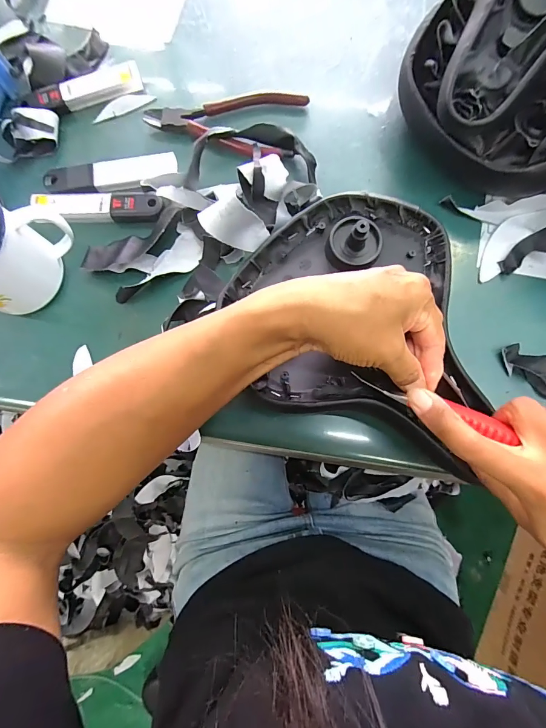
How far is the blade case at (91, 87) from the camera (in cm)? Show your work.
Opposite edges: (28, 106), (139, 72)
Real size: about 11.8 cm
Apparent size = sqrt((139 - 28)^2 + (106 - 72)^2) = 116 px
Focal length: about 340 px
Distance from the camera = focal length * real size / apparent size = 340 * 11.8 / 116 = 34.6 cm
